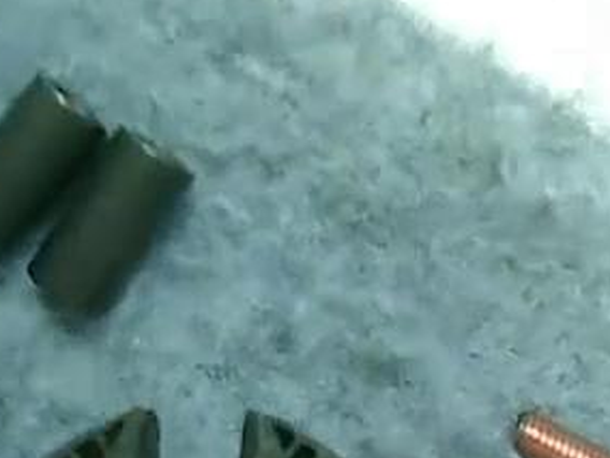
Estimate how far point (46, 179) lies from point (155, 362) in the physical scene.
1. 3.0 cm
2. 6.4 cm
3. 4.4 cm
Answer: 3
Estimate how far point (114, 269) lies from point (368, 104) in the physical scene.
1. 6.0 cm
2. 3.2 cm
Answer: 1
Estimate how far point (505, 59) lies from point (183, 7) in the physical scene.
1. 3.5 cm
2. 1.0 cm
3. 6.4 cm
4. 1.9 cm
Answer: 3
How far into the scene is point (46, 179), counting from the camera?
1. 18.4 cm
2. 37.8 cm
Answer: 1
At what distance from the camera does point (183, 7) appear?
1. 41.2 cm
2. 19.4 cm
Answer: 2
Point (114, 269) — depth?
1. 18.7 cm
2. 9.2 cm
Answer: 1
